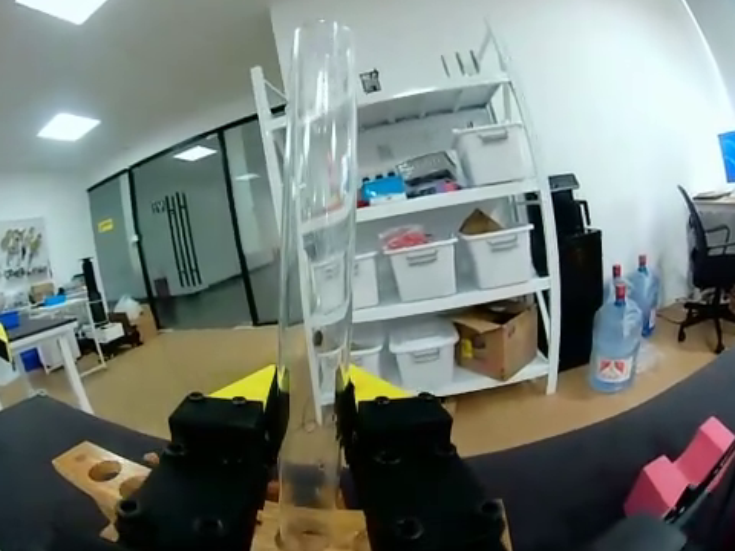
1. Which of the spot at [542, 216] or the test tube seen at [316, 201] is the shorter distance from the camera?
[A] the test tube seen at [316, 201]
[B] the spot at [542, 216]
[A] the test tube seen at [316, 201]
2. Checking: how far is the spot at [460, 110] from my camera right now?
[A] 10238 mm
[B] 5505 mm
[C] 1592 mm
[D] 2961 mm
[C] 1592 mm
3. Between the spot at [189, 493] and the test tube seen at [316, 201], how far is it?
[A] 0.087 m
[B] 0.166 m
[A] 0.087 m
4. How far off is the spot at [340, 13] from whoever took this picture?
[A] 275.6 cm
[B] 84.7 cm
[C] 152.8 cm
[C] 152.8 cm
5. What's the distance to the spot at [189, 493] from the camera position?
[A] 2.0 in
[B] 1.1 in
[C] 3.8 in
[A] 2.0 in
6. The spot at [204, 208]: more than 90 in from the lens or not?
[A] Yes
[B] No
[A] Yes
